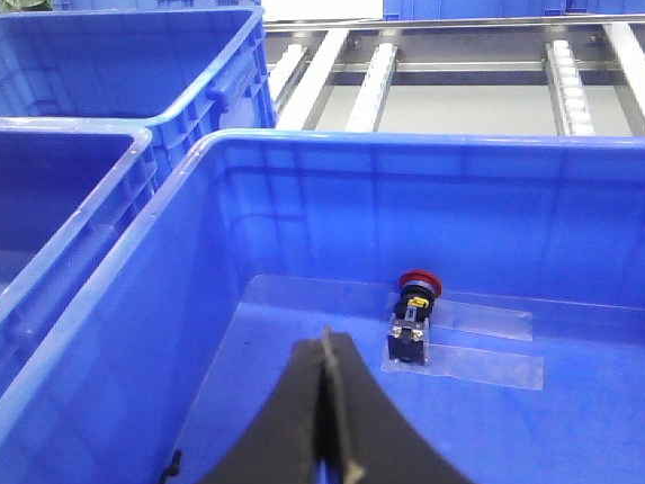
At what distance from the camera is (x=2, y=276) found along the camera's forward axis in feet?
1.949

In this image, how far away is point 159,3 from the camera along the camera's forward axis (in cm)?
139.1

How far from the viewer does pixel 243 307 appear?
0.525 metres

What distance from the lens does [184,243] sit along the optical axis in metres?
0.417

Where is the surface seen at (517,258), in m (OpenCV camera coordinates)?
(0.165, 0.014, 0.474)

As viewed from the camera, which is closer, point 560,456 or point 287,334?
point 560,456

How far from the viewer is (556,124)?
2.614 feet

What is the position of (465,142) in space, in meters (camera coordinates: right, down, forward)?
(0.107, -0.075, 0.416)

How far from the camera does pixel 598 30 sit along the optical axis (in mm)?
961

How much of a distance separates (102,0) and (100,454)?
4.592ft

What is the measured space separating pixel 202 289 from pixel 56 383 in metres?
0.167

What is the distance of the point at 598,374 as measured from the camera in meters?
0.441

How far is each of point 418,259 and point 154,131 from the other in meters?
0.260

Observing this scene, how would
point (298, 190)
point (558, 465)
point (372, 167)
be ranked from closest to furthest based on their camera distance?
1. point (558, 465)
2. point (372, 167)
3. point (298, 190)

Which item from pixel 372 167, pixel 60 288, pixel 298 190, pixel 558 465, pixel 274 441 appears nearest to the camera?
pixel 274 441

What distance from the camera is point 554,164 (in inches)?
16.17

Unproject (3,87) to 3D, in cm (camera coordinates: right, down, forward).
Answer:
(-47.6, -23.1, 82.1)

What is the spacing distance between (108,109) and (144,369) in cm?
60.9

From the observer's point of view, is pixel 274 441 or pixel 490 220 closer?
pixel 274 441

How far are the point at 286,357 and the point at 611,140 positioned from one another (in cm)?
30.3

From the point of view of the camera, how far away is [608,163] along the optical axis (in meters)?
0.402

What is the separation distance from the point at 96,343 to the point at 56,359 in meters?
0.031

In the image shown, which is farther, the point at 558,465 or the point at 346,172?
the point at 346,172
